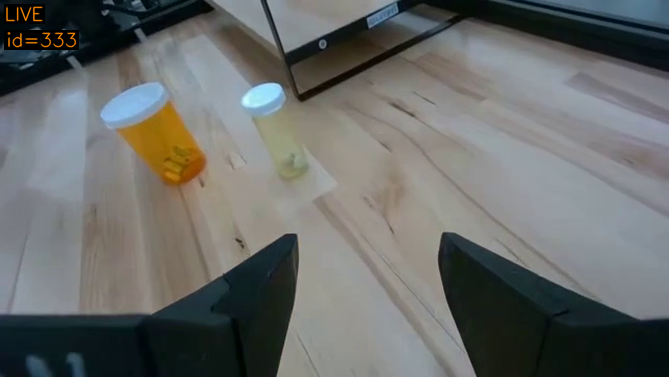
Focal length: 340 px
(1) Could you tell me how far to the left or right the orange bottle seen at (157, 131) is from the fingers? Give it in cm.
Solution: Probably 13.4 centimetres left.
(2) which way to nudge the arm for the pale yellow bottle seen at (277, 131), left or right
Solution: Going by the photo, left.
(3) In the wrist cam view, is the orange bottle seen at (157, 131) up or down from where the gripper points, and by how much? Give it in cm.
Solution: Should be 1.0 centimetres up.
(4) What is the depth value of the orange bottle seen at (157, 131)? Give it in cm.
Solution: Around 23.3 centimetres.
